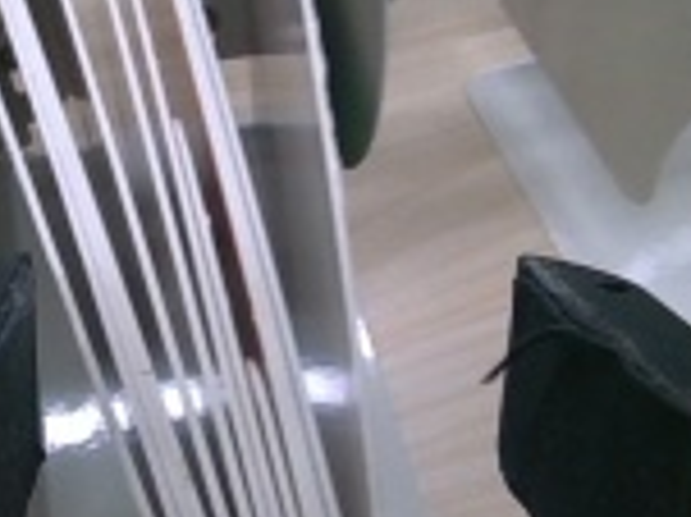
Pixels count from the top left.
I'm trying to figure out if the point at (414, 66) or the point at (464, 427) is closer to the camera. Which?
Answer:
The point at (464, 427)
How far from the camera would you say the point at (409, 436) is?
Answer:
About 241 mm
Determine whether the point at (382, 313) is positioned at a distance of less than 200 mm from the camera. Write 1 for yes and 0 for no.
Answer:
0
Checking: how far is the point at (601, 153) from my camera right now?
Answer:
About 266 mm
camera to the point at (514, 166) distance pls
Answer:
About 288 mm
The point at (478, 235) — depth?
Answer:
About 274 mm
